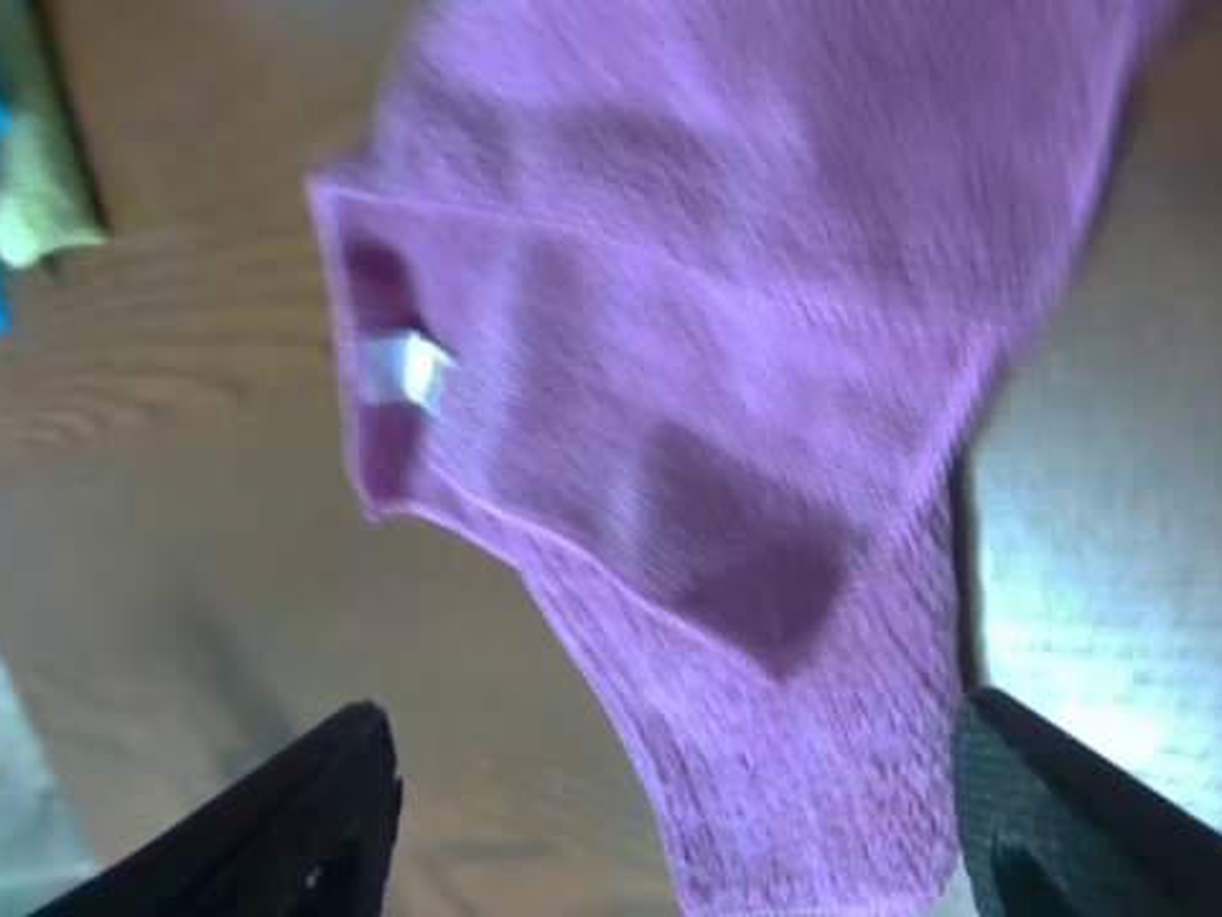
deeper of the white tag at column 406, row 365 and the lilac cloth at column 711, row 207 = white tag
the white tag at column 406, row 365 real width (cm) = 2.5
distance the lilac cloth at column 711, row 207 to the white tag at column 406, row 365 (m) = 0.108
